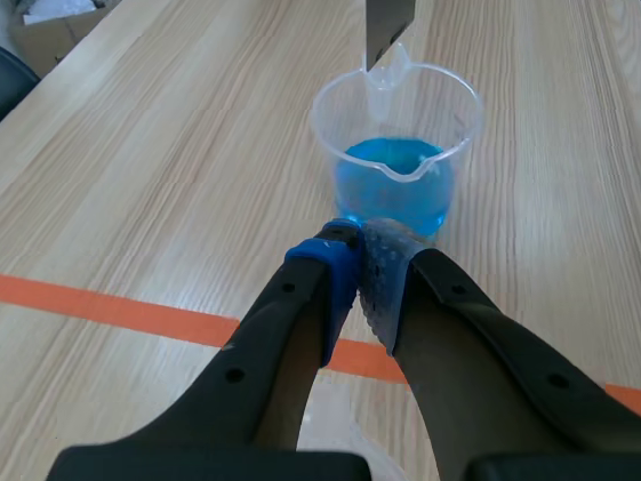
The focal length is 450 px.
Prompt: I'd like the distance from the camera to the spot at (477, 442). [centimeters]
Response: 7.3 cm.

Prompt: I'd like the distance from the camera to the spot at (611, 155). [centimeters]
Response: 32.9 cm.

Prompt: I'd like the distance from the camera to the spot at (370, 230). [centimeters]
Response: 11.5 cm.

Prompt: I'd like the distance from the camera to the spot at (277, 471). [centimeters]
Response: 4.1 cm.

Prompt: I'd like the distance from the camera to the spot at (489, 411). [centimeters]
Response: 6.9 cm.

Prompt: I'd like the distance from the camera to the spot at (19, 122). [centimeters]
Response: 44.2 cm.

